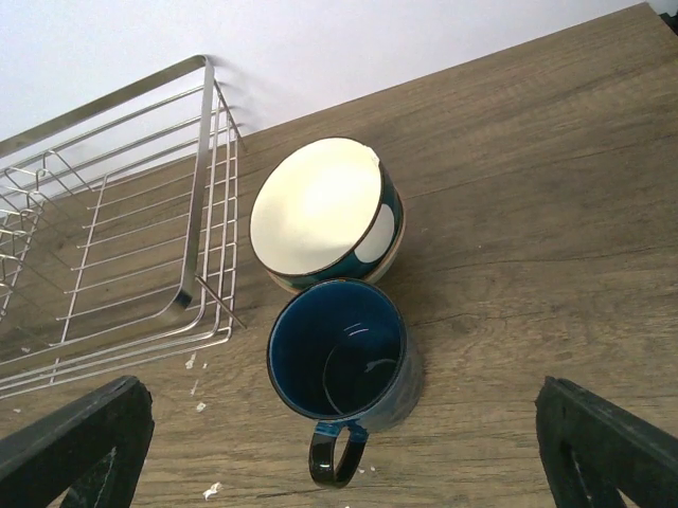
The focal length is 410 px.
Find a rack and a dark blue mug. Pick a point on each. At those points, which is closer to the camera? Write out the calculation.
Rack: at (119, 230), depth ≈ 51.6 cm
Dark blue mug: at (344, 359), depth ≈ 32.5 cm
Compare the depths: 32.5 < 51.6
Closer: dark blue mug
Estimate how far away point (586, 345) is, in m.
0.279
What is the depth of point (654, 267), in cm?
28.9
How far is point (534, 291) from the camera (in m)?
0.309
